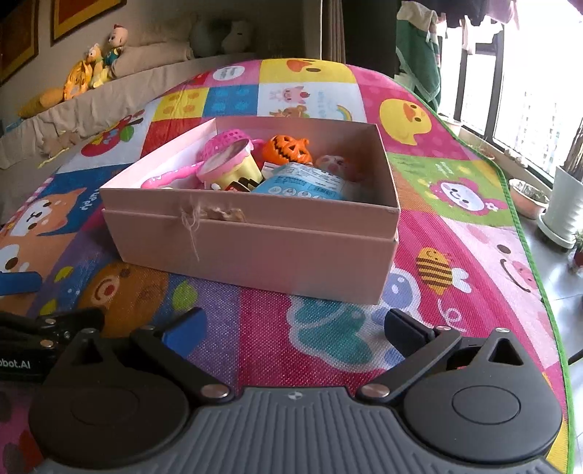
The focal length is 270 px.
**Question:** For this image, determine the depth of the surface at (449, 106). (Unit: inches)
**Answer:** The camera is 98.7 inches from the surface at (449, 106).

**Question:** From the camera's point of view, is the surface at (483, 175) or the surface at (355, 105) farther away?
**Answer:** The surface at (355, 105) is farther.

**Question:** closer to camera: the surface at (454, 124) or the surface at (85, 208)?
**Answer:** The nearer one is the surface at (85, 208).

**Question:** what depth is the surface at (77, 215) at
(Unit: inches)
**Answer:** Looks like 10.1 inches.

